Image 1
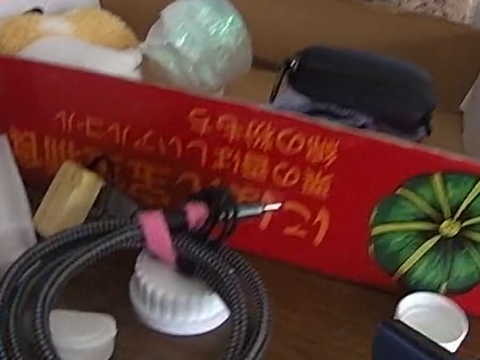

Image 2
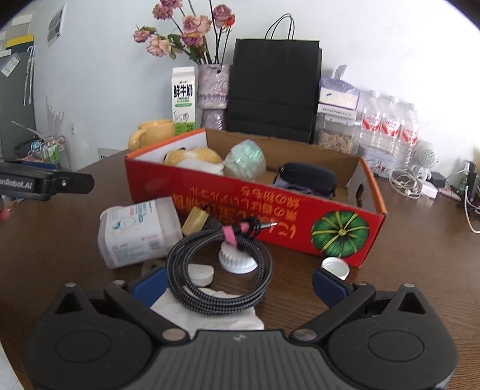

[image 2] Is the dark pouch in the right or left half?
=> Right
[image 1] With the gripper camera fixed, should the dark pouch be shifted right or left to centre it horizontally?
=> Left
